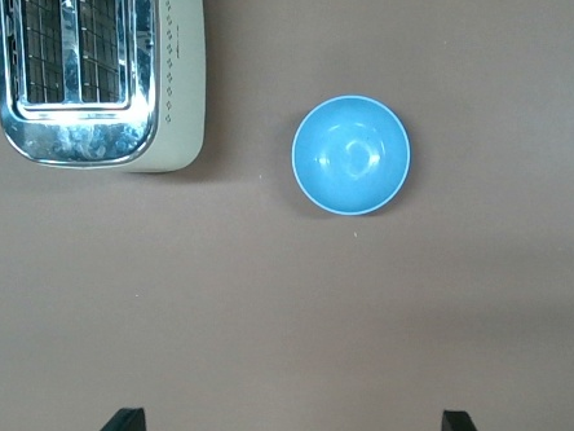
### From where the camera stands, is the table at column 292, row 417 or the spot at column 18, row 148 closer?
the spot at column 18, row 148

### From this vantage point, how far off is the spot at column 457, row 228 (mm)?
about 616 millimetres

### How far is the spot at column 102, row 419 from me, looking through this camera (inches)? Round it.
about 27 inches

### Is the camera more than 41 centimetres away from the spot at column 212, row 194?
yep

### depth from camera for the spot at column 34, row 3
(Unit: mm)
about 505 millimetres

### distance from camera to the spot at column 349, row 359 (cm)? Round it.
about 64 centimetres

